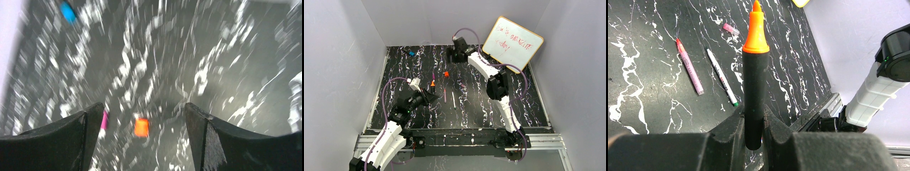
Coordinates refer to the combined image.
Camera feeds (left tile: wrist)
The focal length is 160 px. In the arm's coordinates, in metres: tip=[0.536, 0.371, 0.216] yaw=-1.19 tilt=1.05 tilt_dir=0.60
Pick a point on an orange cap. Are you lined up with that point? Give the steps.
Orange cap: at (141, 127)
Spot straight below the gripper: (177, 106)
Gap right in the picture ~ -0.073 m
Gap up in the picture ~ -0.043 m
Picture right, in the arm's axes = (cos(yaw), sin(yaw)) = (cos(-1.19), sin(-1.19)) = (0.372, -0.928)
Picture up, in the arm's axes = (-sin(yaw), cos(yaw)) = (0.928, 0.372)
Move = gap right * picture right + gap up * picture up = -0.073 * (0.372, -0.928) + (-0.043) * (0.928, 0.372) = (-0.067, 0.052) m
Target = tip + move = (0.536, 0.371) + (-0.067, 0.052) = (0.469, 0.423) m
Distance to move = sqrt((-0.067)**2 + 0.052**2) = 0.085 m
Lined up (within 0.02 m)? 0.085 >= 0.02, so no
